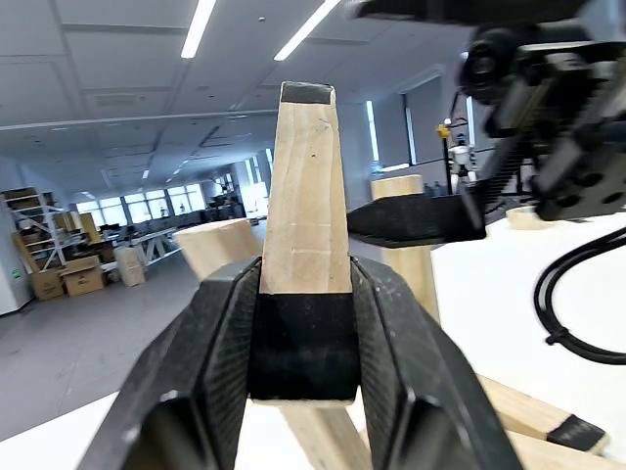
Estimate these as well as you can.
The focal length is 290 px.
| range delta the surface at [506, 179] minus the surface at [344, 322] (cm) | 6.0 |
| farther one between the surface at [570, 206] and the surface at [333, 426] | surface at [333, 426] |
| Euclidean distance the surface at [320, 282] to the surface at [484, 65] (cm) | 12.6 |
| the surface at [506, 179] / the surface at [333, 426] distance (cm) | 14.6 |
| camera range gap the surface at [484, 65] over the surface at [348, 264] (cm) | 4.4 |
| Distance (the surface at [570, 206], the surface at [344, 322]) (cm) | 9.3 |
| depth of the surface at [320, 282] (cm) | 8.6 |
